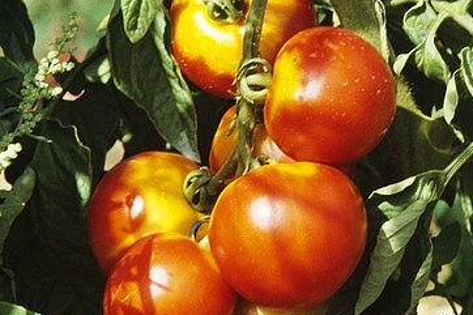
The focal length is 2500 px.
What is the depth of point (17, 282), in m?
1.126
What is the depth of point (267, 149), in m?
1.056
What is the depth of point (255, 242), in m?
1.010
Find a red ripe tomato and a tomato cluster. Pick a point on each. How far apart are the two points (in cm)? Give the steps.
Red ripe tomato: at (289, 234), depth ≈ 100.3 cm
Tomato cluster: at (256, 183), depth ≈ 101.7 cm
Offset in the image plane ≈ 2.5 cm
Depth offset = 101.7 − 100.3 = 1.4 cm
Straight-line distance = √(offset in the image plane² + depth offset²) = √(2.5² + 1.4²) = 2.9 cm
